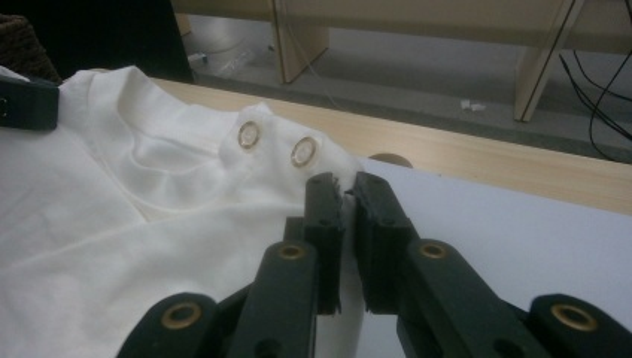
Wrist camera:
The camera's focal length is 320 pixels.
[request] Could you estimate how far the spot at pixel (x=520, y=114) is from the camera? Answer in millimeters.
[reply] Approx. 1434 millimeters.
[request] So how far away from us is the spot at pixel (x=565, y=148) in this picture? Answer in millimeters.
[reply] Approx. 1295 millimeters.
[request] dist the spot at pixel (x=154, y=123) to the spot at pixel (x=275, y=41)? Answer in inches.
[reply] Approx. 65.9 inches.
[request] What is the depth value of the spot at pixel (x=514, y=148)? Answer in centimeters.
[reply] Approx. 33.2 centimeters.
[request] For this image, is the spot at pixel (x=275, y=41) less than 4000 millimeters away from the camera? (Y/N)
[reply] Y.
